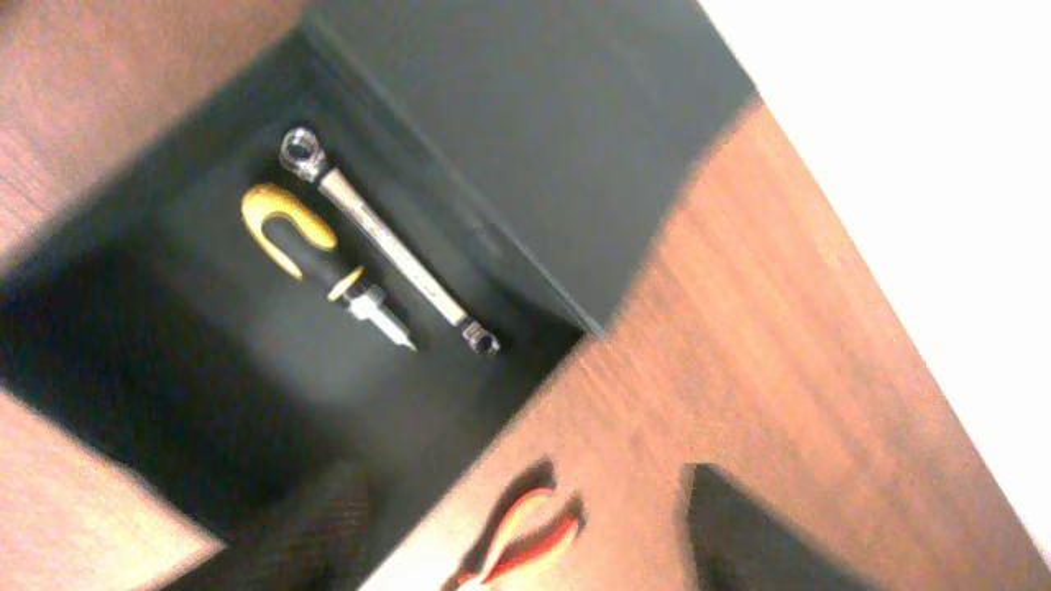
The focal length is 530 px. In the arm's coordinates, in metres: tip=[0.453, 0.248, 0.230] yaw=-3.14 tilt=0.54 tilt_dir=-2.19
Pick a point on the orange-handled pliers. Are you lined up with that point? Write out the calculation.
Orange-handled pliers: at (537, 550)
Going straight down, the gripper lands at: (393, 351)
Offset right in the picture ~ 0.093 m
Offset up in the picture ~ -0.133 m
Picture right, in the arm's axes = (cos(yaw), sin(yaw)) = (cos(-3.14), sin(-3.14)) = (-1.000, -0.002)
Picture up, in the arm's axes = (-sin(yaw), cos(yaw)) = (0.002, -1.000)
Move = offset right * picture right + offset up * picture up = 0.093 * (-1.000, -0.002) + (-0.133) * (0.002, -1.000) = (-0.093, 0.133) m
Goal = tip + move = (0.453, 0.248) + (-0.093, 0.133) = (0.360, 0.381) m
Distance to move = sqrt((-0.093)**2 + 0.133**2) = 0.162 m
Lined up (within 0.02 m)? 0.162 >= 0.02, so no
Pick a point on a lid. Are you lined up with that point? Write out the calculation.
Lid: at (570, 97)
Going straight down, the gripper lands at: (393, 351)
Offset right in the picture ~ 0.098 m
Offset up in the picture ~ 0.151 m
Picture right, in the arm's axes = (cos(yaw), sin(yaw)) = (cos(-3.14), sin(-3.14)) = (-1.000, -0.002)
Picture up, in the arm's axes = (-sin(yaw), cos(yaw)) = (0.002, -1.000)
Move = offset right * picture right + offset up * picture up = 0.098 * (-1.000, -0.002) + 0.151 * (0.002, -1.000) = (-0.098, -0.151) m
Goal = tip + move = (0.453, 0.248) + (-0.098, -0.151) = (0.355, 0.097) m
Distance to move = sqrt((-0.098)**2 + (-0.151)**2) = 0.180 m
Lined up (within 0.02 m)? 0.180 >= 0.02, so no
